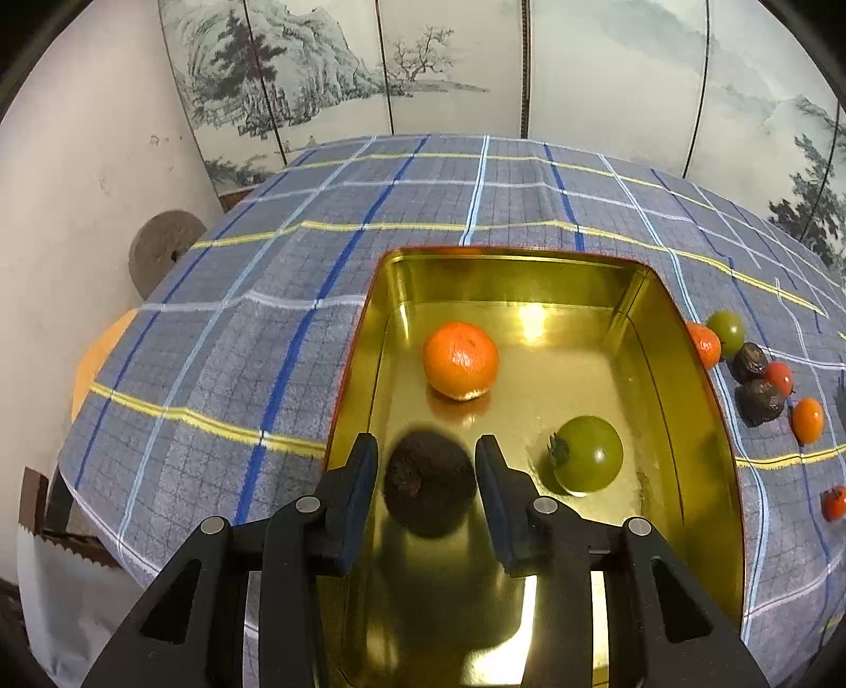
Of the two, the green tomato and the mandarin, the farther is the mandarin.
Measured from the camera, the gold tin tray is 13.0 cm away.
A grasp on the mandarin requires a jaw opening of about 4.0 cm.
